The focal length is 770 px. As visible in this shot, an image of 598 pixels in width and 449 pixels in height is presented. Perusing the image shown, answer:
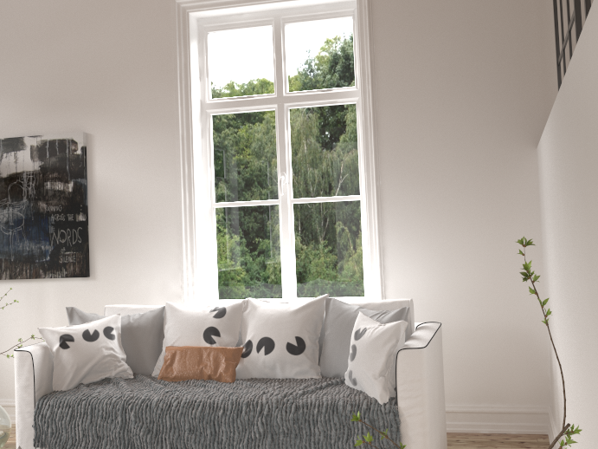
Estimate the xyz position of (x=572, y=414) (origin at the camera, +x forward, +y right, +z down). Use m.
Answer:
(2.56, 0.91, 0.63)

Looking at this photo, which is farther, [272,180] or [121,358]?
[272,180]

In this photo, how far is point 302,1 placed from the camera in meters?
4.56

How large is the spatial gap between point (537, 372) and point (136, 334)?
2145mm

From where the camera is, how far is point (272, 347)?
12.2 ft

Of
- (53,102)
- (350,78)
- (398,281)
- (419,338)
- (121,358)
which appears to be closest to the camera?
(419,338)

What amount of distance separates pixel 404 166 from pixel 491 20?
37.3 inches

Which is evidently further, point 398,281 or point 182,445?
point 398,281

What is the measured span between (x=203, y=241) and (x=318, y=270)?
2.44 feet

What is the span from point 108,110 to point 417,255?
213 cm

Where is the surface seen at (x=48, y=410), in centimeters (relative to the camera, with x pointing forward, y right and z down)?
(360, -115, 85)

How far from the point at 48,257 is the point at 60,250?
9cm

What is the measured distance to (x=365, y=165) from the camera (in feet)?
14.5

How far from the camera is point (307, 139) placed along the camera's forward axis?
470 centimetres

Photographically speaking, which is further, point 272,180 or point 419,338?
point 272,180

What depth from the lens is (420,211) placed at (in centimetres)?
431

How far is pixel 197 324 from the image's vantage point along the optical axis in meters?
3.90

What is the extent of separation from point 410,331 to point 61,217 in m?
2.38

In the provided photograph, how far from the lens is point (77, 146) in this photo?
4.84 meters

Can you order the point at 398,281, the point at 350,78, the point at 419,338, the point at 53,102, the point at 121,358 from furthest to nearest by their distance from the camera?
the point at 53,102 > the point at 350,78 > the point at 398,281 > the point at 121,358 > the point at 419,338

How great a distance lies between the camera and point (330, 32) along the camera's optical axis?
4.67m

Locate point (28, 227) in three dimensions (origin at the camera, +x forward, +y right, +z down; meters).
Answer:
(4.93, -1.71, 0.02)

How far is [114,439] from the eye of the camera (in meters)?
3.50
